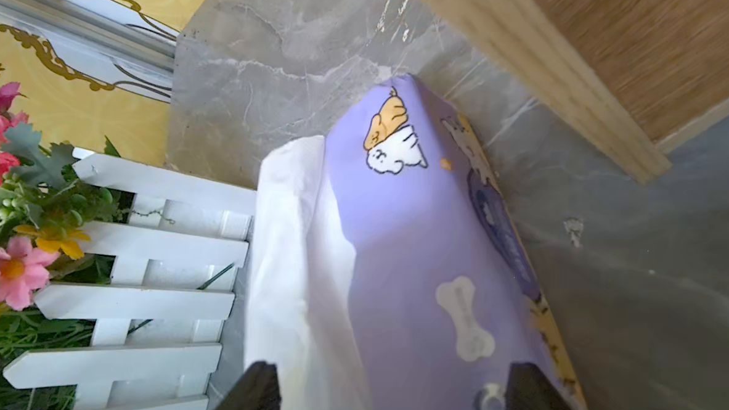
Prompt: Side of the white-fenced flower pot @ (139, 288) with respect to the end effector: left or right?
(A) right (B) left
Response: B

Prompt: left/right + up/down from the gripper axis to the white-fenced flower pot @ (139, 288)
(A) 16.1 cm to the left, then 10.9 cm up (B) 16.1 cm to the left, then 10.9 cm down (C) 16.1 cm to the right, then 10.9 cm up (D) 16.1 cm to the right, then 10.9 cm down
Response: B

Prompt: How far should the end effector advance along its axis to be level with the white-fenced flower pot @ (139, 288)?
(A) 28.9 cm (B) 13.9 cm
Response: B

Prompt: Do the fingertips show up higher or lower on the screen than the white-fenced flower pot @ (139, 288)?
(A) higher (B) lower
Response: B

